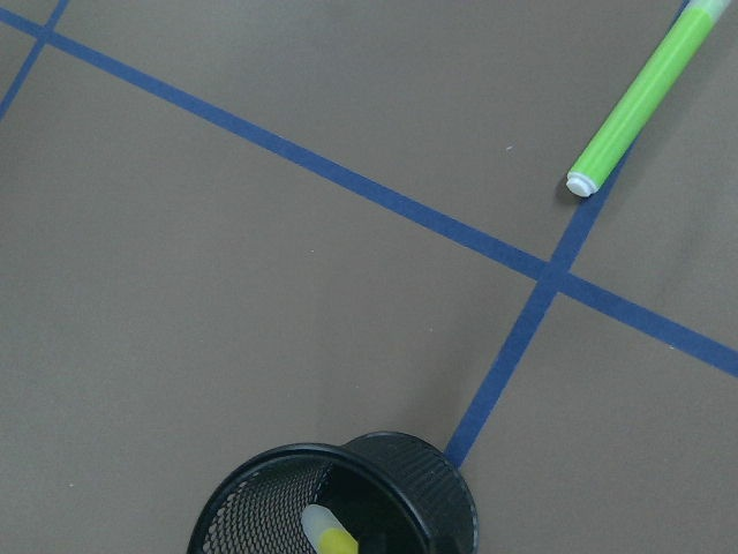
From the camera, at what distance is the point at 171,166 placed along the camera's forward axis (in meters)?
0.333

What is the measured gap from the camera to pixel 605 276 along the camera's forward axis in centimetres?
24.4

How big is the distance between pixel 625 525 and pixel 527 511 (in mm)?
40

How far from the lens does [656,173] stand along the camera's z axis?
246 mm

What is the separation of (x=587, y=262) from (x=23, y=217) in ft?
1.175

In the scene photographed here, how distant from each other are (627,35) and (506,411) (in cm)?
19.2

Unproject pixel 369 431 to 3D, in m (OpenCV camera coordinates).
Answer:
(0.000, 0.075, 0.265)

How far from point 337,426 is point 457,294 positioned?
8.9 cm

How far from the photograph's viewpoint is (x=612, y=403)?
23.4 cm

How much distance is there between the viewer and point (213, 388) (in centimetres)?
29.6

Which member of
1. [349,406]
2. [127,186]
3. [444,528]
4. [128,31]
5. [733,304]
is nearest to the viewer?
[444,528]

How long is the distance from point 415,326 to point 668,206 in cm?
12.8

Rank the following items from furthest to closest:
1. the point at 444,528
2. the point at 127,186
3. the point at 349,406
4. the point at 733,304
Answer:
the point at 127,186, the point at 349,406, the point at 733,304, the point at 444,528

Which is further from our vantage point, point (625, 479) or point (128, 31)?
point (128, 31)

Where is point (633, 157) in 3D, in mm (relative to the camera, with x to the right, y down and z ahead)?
(124, -57, 250)

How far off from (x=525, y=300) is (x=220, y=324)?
6.51 inches

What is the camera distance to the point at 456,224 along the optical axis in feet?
0.885

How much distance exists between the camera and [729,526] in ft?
0.697

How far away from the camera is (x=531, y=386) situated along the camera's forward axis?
0.805ft

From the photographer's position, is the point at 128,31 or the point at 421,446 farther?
the point at 128,31

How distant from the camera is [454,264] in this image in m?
0.266

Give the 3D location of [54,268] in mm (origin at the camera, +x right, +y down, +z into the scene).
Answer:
(-204, -7, 348)

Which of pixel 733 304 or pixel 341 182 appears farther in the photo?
pixel 341 182
